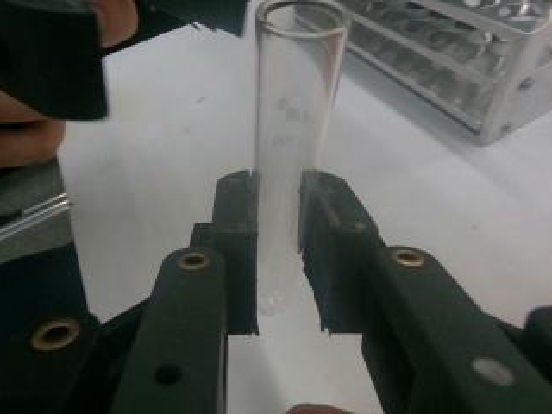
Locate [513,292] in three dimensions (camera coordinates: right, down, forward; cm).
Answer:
(11.4, 4.1, 18.7)

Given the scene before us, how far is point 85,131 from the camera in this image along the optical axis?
32.0 cm

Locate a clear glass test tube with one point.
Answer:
[297, 104]

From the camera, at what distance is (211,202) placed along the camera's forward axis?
25.0 centimetres

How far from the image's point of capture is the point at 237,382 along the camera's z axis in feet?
0.576

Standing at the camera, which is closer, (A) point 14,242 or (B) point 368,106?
(B) point 368,106

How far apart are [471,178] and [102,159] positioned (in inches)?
10.47

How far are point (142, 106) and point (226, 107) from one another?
82mm

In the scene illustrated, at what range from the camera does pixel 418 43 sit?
25.5cm

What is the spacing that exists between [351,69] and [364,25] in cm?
3.7

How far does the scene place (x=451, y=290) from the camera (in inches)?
2.56

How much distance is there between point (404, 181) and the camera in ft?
0.783

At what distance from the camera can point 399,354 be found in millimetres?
63

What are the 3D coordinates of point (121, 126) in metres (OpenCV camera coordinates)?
(-0.135, -0.070, 0.318)

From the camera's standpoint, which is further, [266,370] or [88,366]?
[266,370]

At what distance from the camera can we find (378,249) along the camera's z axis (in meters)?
0.078

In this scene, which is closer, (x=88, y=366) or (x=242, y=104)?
(x=88, y=366)

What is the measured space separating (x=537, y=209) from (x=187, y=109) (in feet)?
0.848
